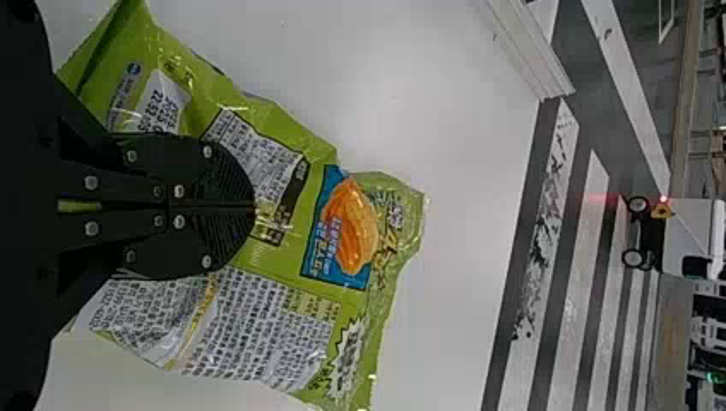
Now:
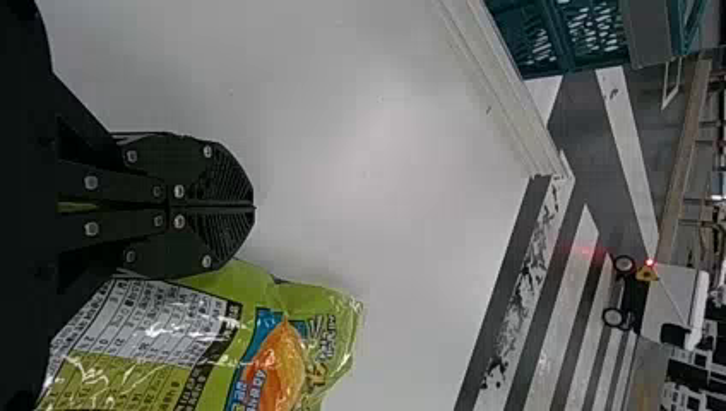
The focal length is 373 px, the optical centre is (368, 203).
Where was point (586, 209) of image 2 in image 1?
[593, 155]
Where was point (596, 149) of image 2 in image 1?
[596, 93]
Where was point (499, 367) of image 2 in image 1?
[527, 318]
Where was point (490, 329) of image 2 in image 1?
[514, 281]
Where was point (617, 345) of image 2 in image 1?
[640, 285]
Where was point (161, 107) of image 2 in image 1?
[233, 41]
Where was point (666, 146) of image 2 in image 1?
[668, 81]
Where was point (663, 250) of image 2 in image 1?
[676, 186]
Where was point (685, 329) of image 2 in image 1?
[707, 259]
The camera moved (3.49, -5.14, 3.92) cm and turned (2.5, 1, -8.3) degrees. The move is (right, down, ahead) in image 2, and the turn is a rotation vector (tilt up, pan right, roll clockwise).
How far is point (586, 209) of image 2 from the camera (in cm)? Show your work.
In image 1: (593, 155)
Lens distortion: small
With the camera's turn undone = (593, 155) rotated by (-2.5, -1, 8.3) degrees = (587, 204)
Shift in y = 204 - 209 = -5 px, too small to triangulate
Estimated depth ≈ 302.3 cm
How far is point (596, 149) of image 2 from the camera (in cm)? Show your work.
In image 1: (596, 93)
Lens distortion: small
With the camera's turn undone = (596, 93) rotated by (-2.5, -1, 8.3) degrees = (597, 144)
Shift in y = 144 - 149 = -5 px, too small to triangulate
Estimated depth ≈ 306.4 cm
